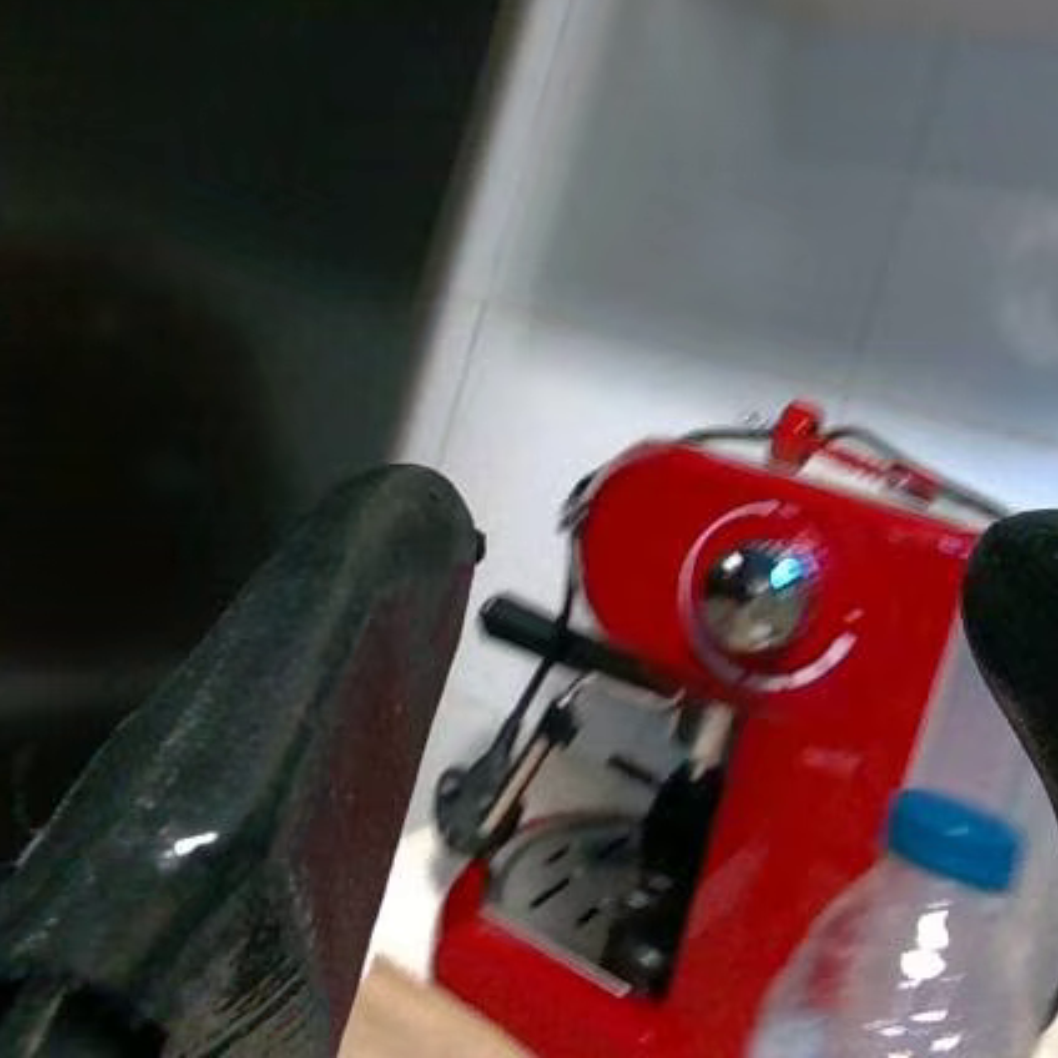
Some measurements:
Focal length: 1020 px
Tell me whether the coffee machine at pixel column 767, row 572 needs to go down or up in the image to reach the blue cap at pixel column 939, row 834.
down
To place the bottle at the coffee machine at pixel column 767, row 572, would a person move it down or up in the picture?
up
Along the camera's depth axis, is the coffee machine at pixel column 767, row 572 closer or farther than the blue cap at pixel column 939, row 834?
farther
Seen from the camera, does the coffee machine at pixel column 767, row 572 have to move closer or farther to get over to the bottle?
closer
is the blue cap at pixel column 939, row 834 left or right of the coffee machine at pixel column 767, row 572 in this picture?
right
